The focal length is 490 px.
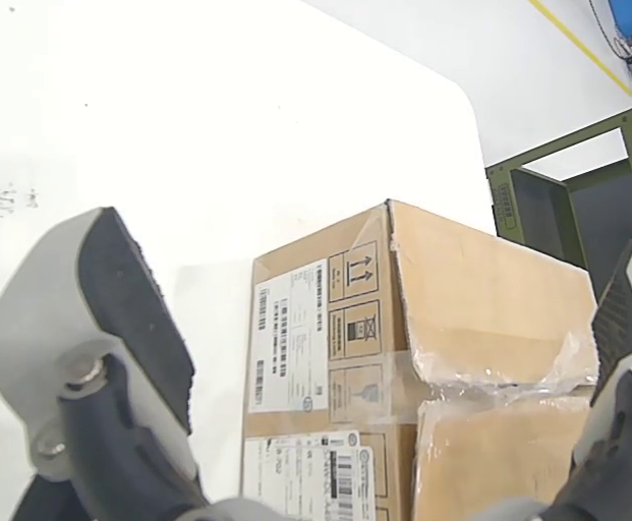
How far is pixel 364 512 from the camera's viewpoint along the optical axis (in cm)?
27.8

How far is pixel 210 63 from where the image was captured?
1.475ft

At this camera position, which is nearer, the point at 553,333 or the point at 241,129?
the point at 553,333

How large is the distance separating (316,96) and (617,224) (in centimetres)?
105.0

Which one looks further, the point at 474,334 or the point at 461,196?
the point at 461,196

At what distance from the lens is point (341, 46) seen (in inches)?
22.43

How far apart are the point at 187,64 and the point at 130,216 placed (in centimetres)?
15.2

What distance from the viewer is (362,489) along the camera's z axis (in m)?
0.282

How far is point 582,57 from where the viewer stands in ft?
11.011

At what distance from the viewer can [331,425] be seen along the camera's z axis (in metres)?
0.311

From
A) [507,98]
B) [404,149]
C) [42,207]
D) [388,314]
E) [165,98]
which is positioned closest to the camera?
[388,314]

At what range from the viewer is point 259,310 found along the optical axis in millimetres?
404

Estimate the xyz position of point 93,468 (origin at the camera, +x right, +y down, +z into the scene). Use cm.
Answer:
(-3.1, 2.9, 7.2)

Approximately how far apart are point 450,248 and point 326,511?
0.183m

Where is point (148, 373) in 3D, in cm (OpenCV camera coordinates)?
(-2.8, 1.9, 8.9)

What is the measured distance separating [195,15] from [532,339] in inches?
16.16

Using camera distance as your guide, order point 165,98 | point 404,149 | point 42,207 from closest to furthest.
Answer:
point 42,207 < point 165,98 < point 404,149

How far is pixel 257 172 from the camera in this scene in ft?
1.498

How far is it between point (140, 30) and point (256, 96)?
11.4cm

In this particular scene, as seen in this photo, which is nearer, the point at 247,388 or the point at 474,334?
the point at 474,334

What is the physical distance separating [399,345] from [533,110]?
269.0 centimetres

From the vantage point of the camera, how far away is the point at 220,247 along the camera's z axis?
1.371 feet

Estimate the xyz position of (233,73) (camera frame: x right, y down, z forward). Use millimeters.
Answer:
(-79, -177, 463)
